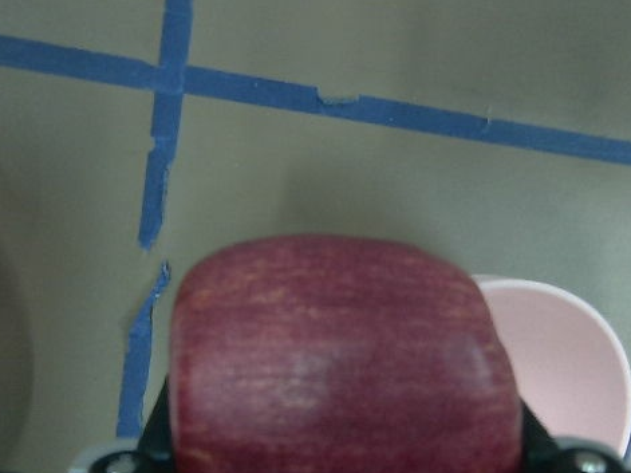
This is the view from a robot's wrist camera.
I'd like the distance from the camera to point <492, 257>. Give it in millimeters. Roughly is fine. Number only.
271

Note to self: check how much farther point <505, 82> is from the camera than point <212, 308>. Give it in millimeters. Roughly is fine. Number only.
139

Which has more distance from the camera: point <50, 54> or point <592, 36>?
point <592, 36>

Okay, how far behind point <355, 408> does point <58, 186> sit? Give it in millimeters. Roughly is fine. Number only.
116

Estimate how far point <505, 82> lies from point <50, 54> in the physical scene. Give it in millimeters. Roughly is fine. Number only.
172

